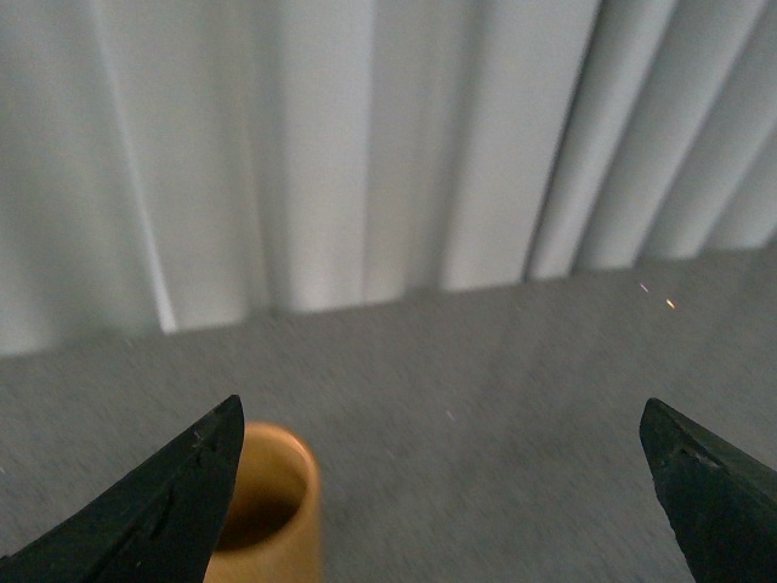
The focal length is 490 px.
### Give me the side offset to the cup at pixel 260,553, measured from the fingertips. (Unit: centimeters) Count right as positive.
-6.9

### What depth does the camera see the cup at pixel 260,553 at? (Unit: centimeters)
22.5

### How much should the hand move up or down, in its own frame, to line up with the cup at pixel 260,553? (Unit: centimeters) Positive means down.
+14.7

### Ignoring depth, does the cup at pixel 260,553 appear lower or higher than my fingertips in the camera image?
lower

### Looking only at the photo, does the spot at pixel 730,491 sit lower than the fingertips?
yes

